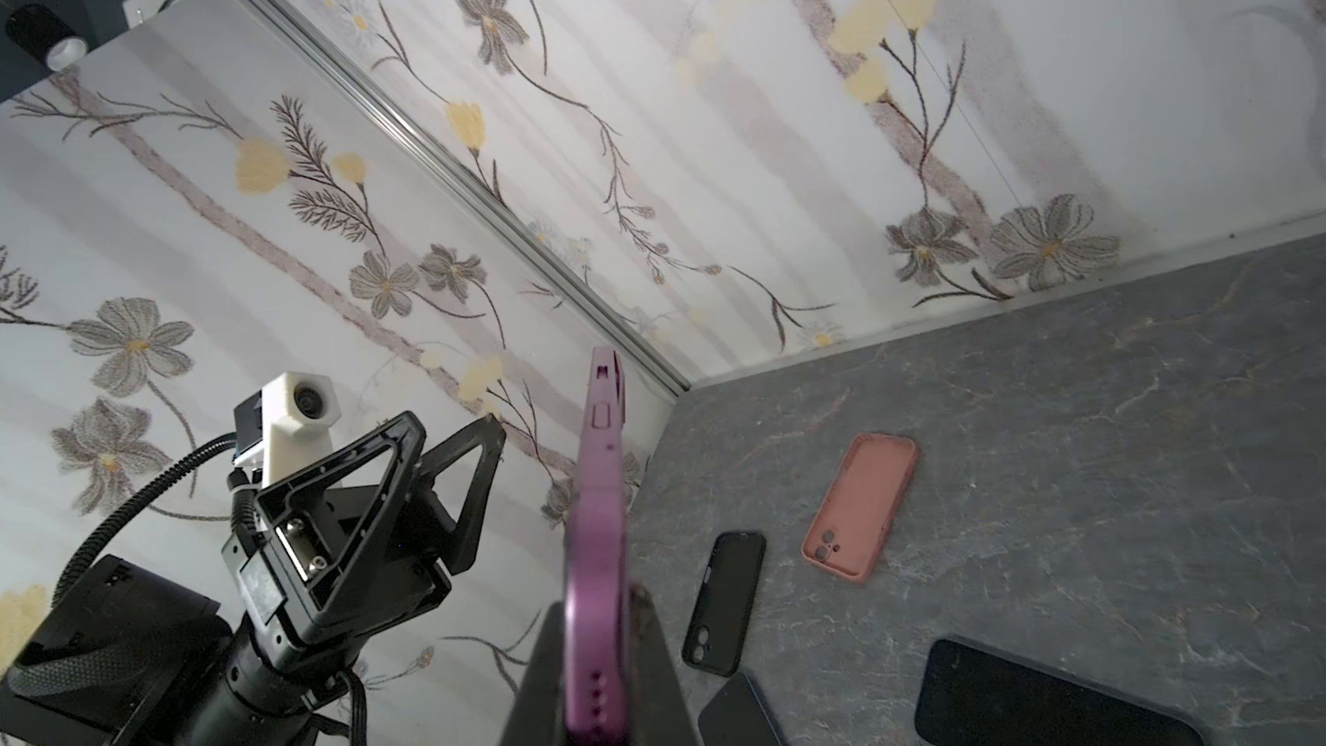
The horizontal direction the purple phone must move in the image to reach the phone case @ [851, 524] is right.
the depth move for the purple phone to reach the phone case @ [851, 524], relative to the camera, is farther
